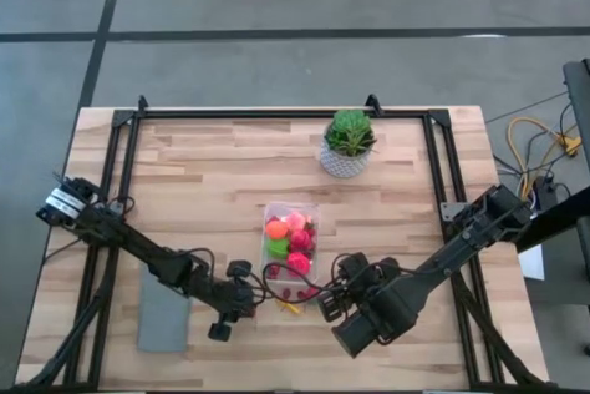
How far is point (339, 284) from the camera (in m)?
0.814
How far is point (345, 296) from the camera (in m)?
0.794
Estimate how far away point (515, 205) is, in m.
0.657
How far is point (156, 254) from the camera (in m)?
0.764
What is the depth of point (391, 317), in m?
0.628
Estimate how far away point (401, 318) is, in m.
0.619
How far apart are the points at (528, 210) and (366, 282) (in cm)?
30.4
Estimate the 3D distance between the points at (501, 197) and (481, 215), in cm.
7.0
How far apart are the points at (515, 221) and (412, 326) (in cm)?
24.3
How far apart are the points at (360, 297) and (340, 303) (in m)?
0.050
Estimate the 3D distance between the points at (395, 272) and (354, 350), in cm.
20.6
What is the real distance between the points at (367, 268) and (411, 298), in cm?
15.0
